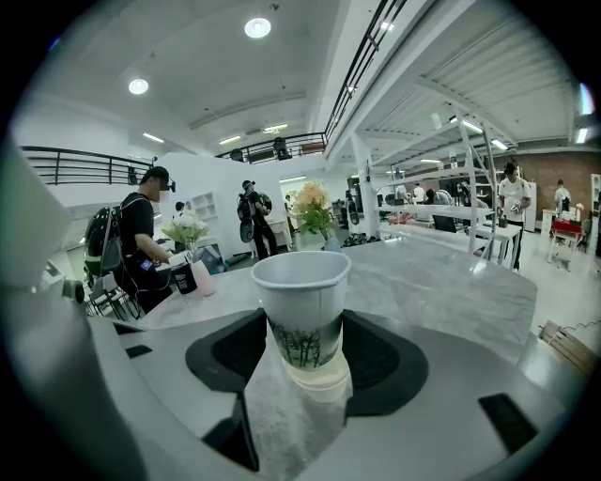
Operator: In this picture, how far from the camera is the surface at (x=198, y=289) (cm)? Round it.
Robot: 50 centimeters.
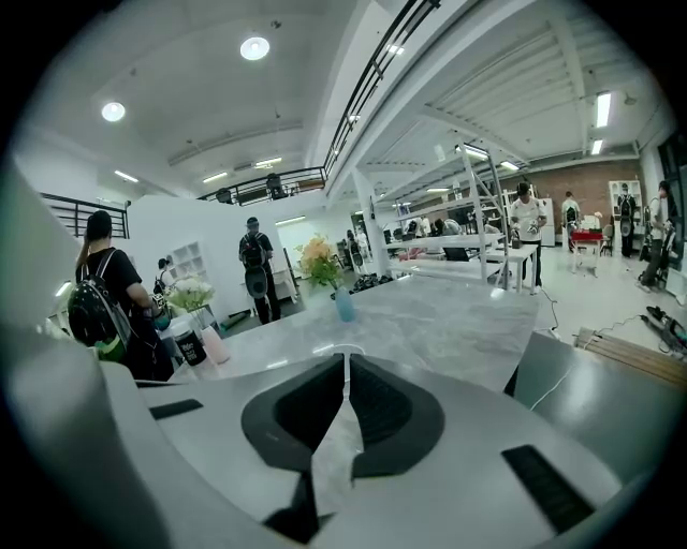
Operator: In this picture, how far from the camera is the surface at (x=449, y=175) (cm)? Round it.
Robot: 175 centimeters.
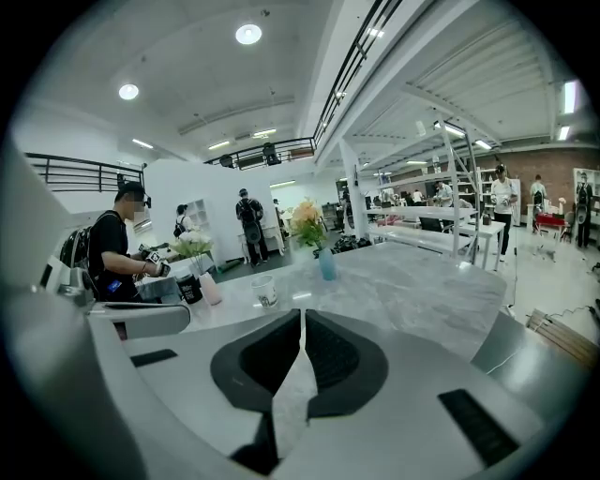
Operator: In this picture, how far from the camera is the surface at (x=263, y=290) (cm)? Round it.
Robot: 39 centimeters.
